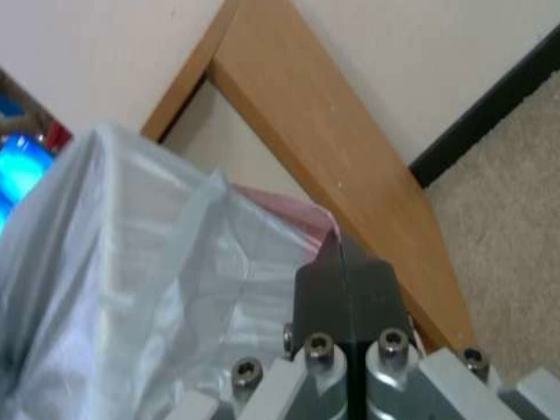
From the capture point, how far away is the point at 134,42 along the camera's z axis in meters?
0.655

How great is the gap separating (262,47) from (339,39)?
29.9 centimetres

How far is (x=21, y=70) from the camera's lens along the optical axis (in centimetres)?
68.8

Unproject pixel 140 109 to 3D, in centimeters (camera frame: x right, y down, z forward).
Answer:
(-25.2, -13.7, 70.6)

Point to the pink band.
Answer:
(287, 211)

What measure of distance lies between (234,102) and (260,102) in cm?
2.3

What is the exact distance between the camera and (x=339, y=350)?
0.093 meters

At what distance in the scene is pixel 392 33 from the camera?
0.627 meters

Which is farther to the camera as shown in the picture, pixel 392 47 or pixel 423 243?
pixel 392 47

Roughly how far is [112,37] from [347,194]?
49.1 cm

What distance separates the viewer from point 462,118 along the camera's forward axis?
0.680m

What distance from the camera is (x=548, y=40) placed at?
613 millimetres

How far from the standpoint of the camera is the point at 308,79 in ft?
1.491

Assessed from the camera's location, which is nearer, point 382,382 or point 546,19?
point 382,382

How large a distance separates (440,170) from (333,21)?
0.297 m

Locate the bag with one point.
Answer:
[118,260]

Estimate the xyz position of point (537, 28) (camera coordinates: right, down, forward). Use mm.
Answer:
(446, -238, 612)

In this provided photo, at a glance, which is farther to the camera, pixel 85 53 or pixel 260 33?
pixel 85 53

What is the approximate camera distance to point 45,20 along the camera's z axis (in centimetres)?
64.8
